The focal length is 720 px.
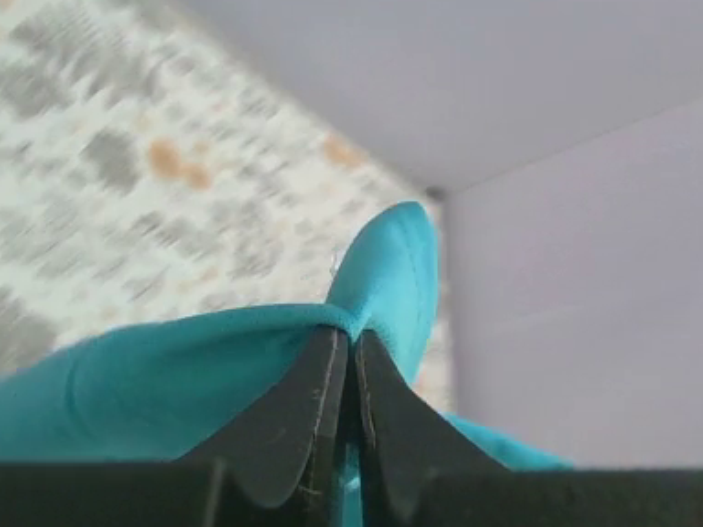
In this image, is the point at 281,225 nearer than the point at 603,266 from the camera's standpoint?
Yes

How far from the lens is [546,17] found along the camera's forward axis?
79.6 cm

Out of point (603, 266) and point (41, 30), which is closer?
point (41, 30)

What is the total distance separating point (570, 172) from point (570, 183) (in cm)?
1.7

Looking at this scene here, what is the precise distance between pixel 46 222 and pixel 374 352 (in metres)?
0.508

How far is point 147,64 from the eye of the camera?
0.709m

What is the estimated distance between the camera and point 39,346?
0.533 metres

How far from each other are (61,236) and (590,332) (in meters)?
0.651

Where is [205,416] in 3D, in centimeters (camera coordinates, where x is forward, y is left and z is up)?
(16.8, 3.4, -3.6)

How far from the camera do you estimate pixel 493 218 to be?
1.078 m

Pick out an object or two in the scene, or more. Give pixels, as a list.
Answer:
- cloth (112,388)

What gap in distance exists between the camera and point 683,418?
2.676ft

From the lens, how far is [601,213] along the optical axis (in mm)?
968

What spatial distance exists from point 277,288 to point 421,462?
0.687 meters

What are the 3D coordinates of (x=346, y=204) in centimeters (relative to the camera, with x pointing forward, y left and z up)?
(91.6, 0.6, 7.6)

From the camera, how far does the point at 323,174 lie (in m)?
0.897

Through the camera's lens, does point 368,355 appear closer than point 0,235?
Yes

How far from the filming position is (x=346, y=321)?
0.146m
